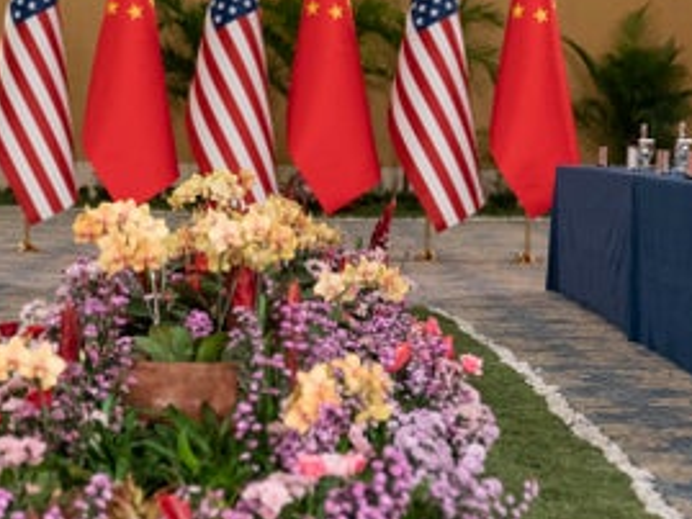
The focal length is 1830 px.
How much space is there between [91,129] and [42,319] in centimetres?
701

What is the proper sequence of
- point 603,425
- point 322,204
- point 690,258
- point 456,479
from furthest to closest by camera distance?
point 322,204 → point 690,258 → point 603,425 → point 456,479

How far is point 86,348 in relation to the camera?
4144mm

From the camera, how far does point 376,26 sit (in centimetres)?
1503

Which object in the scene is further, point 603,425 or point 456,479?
point 603,425

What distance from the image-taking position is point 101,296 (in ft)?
14.9

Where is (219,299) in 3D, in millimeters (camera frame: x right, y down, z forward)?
(-301, 95, 4356)

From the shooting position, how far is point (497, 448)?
5.29 metres

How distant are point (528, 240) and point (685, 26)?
4146mm

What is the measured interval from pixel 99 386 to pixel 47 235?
31.9ft

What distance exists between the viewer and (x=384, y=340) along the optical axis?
4.83m

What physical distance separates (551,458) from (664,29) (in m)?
11.0

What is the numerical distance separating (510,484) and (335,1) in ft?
22.6

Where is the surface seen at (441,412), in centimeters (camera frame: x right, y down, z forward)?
(23, 36, 441)

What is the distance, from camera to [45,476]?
3.55 metres

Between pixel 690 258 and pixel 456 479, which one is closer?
pixel 456 479

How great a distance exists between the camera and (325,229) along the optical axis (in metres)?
5.76

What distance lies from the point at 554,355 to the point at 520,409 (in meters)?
1.66

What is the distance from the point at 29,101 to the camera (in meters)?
10.8

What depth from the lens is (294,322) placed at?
435cm

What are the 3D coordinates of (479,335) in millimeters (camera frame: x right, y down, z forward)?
(599, 339, 8285)

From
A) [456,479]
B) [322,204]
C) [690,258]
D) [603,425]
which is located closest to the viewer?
[456,479]
